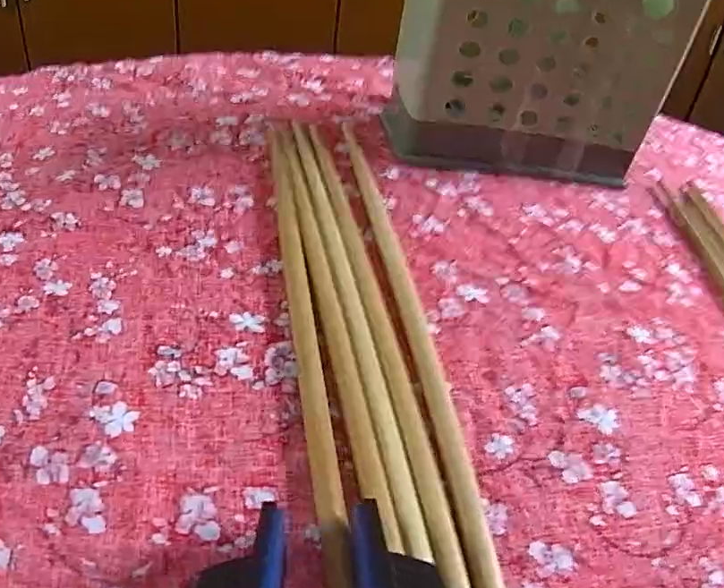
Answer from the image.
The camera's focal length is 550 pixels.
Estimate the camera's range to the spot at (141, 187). 21.1 cm.
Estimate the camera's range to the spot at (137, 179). 21.5 cm.
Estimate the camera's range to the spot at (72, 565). 10.6 cm.
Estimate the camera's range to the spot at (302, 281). 17.9 cm.
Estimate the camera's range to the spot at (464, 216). 22.5 cm.
